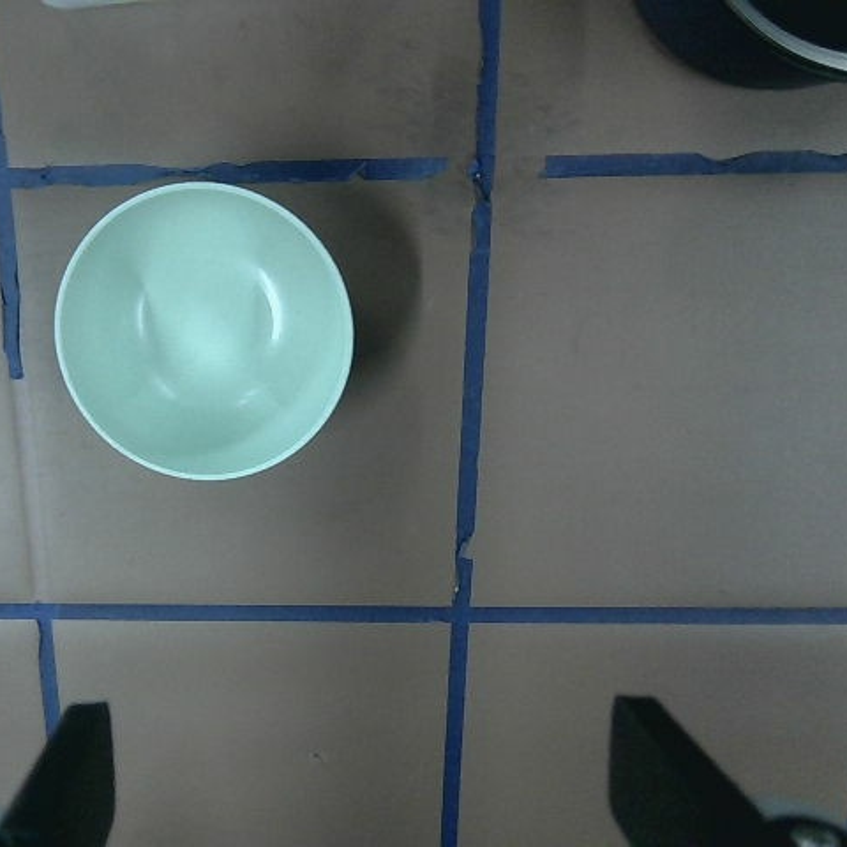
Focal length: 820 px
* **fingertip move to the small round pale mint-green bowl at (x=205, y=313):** Left by 0.06 meters / up by 0.09 meters / forward by 0.26 meters.
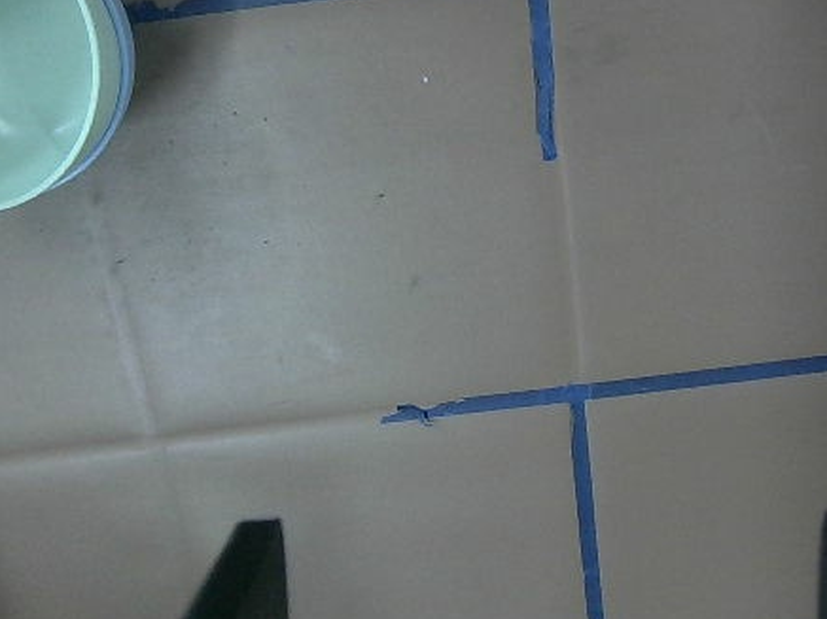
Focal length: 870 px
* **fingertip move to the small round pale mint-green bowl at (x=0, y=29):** Left by 0.25 meters / up by 0.13 meters / forward by 0.28 meters.
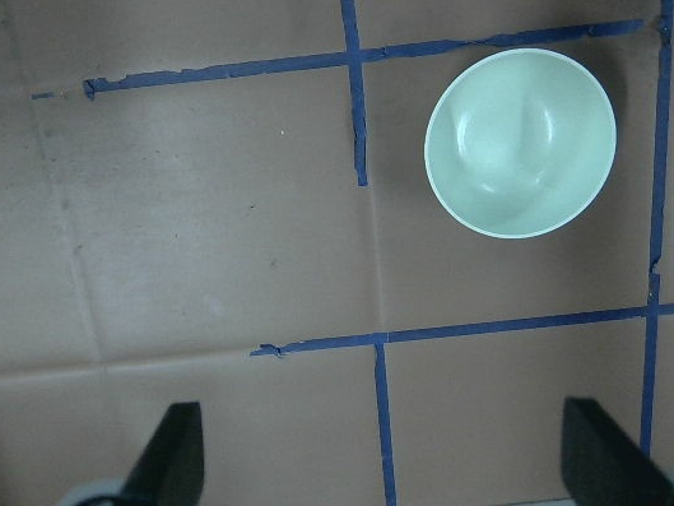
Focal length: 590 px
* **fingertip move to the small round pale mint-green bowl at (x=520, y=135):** Right by 0.13 meters / up by 0.08 meters / forward by 0.31 meters.
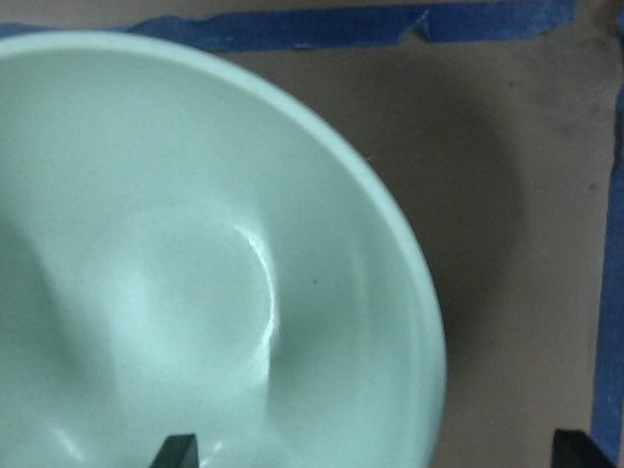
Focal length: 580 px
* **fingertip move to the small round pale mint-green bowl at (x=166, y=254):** Left by 0.06 meters / up by 0.05 meters / forward by 0.01 meters.
